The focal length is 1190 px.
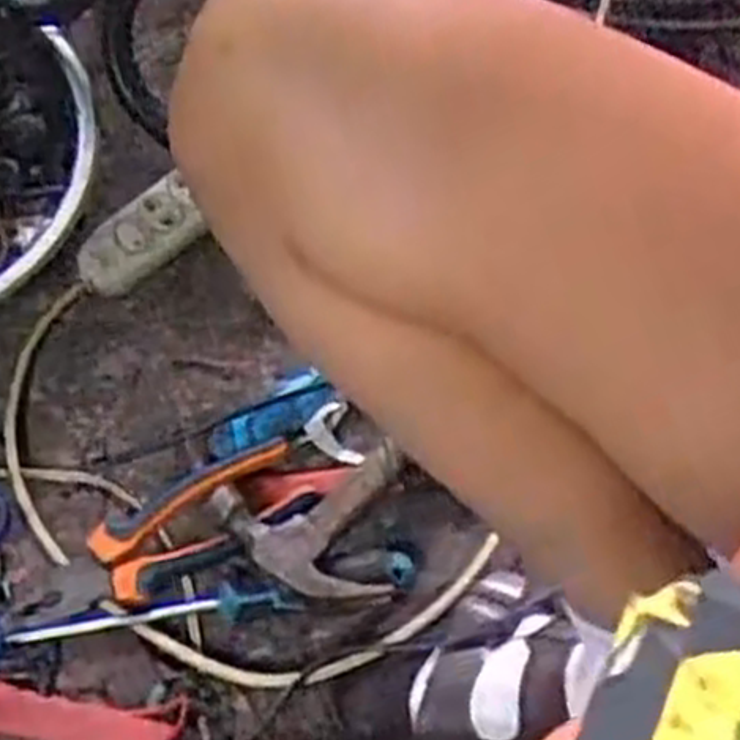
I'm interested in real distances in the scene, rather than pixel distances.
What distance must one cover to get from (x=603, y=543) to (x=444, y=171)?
16.6 cm

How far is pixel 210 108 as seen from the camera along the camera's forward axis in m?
0.426

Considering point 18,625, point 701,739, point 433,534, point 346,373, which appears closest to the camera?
point 701,739

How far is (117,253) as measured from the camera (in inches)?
29.97

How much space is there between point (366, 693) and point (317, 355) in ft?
0.934

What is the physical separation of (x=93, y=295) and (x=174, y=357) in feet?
0.222

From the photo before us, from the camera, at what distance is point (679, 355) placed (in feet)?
1.612

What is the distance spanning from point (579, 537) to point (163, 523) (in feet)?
0.909

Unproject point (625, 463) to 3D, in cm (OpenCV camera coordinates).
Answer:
(10.1, 3.7, 49.4)

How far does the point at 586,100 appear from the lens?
458 mm

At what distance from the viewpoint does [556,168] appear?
462 millimetres

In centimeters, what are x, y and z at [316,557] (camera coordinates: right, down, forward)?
(-3.1, 10.4, 66.9)

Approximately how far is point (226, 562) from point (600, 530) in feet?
0.849

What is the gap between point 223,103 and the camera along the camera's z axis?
0.422 meters

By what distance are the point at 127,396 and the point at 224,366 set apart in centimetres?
6.6

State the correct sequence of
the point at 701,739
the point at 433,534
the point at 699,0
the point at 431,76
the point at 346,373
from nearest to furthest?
the point at 701,739, the point at 431,76, the point at 346,373, the point at 433,534, the point at 699,0

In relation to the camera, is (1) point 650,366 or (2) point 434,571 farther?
(2) point 434,571

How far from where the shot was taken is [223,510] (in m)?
0.670

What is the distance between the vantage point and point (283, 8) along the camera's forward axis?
41.0cm

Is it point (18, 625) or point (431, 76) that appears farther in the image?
point (18, 625)

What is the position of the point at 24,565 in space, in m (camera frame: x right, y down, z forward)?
(-0.200, 0.114, 0.677)

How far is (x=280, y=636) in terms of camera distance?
69.4cm

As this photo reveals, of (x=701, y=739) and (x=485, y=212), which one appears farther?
(x=485, y=212)
